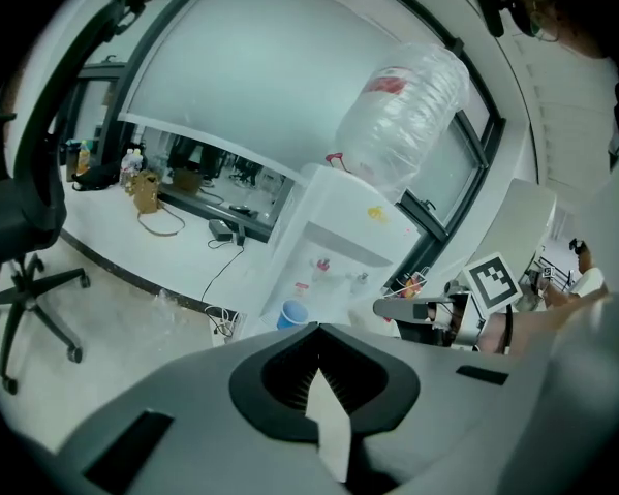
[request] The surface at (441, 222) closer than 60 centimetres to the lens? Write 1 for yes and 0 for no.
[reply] 0
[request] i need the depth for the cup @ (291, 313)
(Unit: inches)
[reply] Estimated at 14.6 inches.
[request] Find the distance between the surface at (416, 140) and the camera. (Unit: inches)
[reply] It's 10.3 inches away.
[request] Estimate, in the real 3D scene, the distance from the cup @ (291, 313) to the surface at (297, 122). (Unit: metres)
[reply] Just about 0.882 metres.
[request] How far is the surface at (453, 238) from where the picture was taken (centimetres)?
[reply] 110.2 centimetres or so.
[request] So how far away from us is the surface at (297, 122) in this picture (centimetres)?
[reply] That's 69.3 centimetres.
